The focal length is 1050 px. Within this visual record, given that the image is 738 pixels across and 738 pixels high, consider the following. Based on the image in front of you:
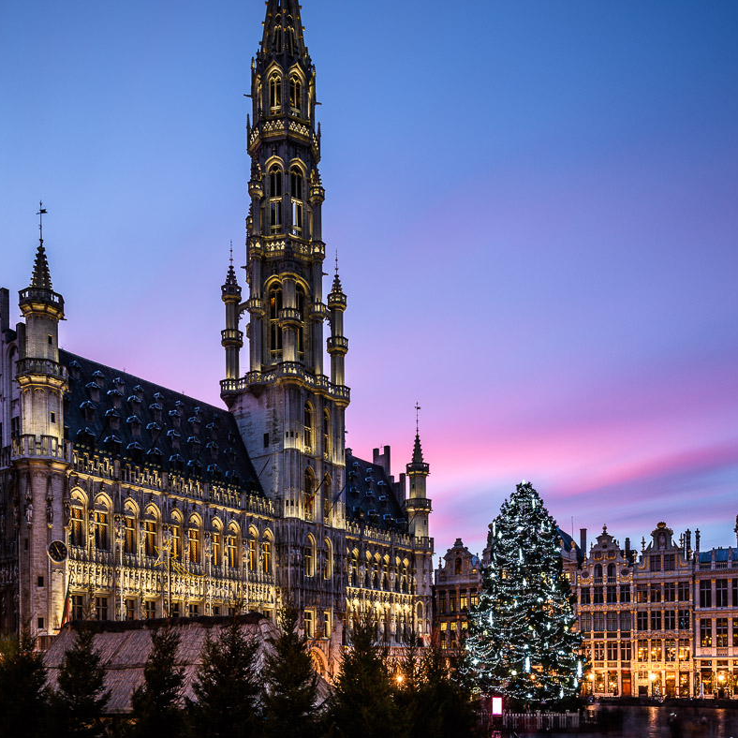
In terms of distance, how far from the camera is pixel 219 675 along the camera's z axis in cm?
2944

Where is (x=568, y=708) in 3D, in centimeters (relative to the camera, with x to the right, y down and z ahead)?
(1111, 1894, 5937)

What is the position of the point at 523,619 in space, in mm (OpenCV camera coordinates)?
(8633, 14033, 59482)

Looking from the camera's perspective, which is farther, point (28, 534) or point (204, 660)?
point (28, 534)

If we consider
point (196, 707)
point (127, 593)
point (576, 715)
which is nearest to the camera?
point (196, 707)

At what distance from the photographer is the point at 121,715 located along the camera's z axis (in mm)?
34971

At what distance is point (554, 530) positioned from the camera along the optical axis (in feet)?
206

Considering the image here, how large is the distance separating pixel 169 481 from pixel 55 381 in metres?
13.2

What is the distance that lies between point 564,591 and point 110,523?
29.1 metres

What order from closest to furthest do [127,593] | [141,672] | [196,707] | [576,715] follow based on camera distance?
[196,707] < [141,672] < [576,715] < [127,593]

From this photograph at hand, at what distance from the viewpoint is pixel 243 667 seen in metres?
29.9

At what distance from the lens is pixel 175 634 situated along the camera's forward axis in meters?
38.5

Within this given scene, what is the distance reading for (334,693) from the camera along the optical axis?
29.2 meters

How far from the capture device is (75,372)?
72.7 meters

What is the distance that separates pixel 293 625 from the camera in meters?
32.3

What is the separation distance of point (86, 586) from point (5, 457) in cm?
938

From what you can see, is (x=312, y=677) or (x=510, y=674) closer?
(x=312, y=677)

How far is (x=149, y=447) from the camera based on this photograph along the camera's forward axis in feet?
253

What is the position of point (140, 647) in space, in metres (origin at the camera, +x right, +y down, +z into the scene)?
(-8.27, 10.06, 38.46)

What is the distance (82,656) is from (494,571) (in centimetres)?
3305

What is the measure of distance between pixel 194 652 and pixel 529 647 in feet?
86.9

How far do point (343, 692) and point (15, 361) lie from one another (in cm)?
4394

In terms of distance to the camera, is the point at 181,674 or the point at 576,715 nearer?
the point at 181,674
